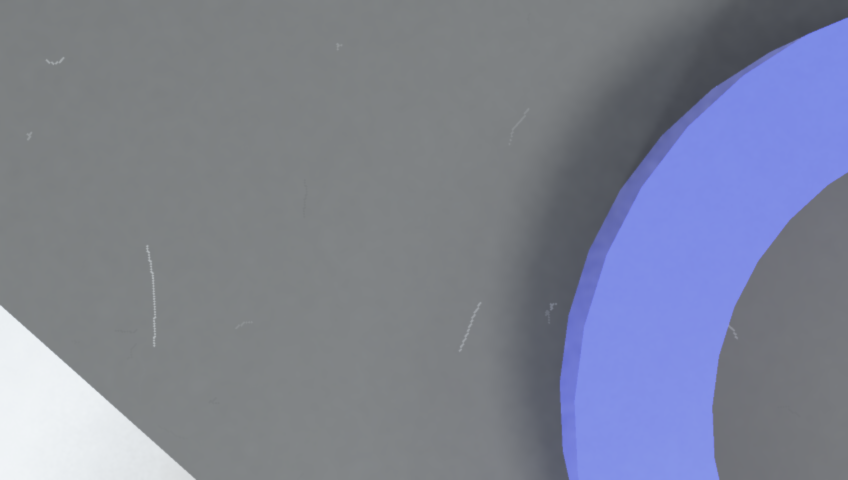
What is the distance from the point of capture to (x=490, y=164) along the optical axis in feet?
0.806

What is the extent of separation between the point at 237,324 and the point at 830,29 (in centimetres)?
9.1

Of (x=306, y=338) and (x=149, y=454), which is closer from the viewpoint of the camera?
(x=306, y=338)

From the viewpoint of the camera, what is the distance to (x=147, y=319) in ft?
0.807

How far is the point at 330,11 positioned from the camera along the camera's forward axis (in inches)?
9.66

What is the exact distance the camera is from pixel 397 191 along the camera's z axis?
0.246m

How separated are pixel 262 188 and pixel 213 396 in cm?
3.0

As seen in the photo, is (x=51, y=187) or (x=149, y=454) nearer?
(x=51, y=187)

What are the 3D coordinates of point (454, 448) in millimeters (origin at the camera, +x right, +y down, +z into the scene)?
(4, 30, 246)

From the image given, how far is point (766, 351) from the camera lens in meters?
0.246

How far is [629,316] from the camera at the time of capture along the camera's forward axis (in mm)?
222

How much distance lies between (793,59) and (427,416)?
7.2 centimetres

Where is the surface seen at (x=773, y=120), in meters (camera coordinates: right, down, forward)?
(0.045, -0.015, 0.222)

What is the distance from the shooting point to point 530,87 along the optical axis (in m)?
0.246

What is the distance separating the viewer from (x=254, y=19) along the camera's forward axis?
0.245 m

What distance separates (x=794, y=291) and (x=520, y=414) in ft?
0.140

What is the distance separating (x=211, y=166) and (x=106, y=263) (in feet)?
0.067

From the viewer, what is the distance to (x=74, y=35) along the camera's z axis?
0.245 metres

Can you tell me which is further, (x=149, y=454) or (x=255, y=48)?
(x=149, y=454)

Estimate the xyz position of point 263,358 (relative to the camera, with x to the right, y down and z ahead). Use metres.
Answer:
(-0.023, 0.017, 0.246)
